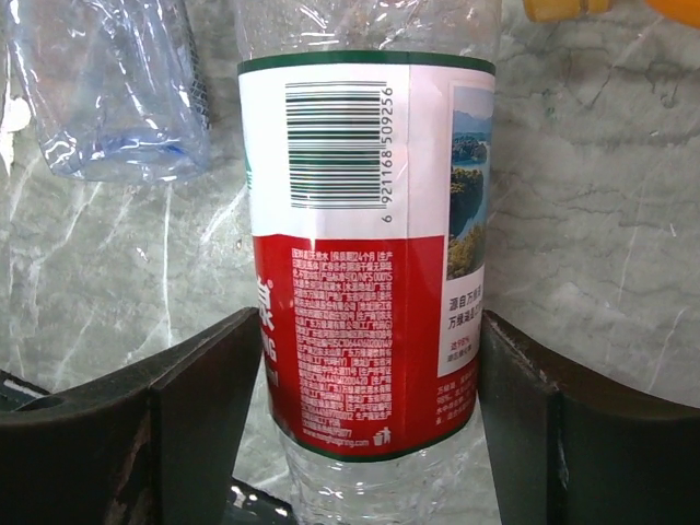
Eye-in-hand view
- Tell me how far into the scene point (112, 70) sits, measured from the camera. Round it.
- About 0.17m
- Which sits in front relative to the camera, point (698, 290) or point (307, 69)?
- Point (307, 69)
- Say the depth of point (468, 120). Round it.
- About 0.10m
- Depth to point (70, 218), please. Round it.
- About 0.21m
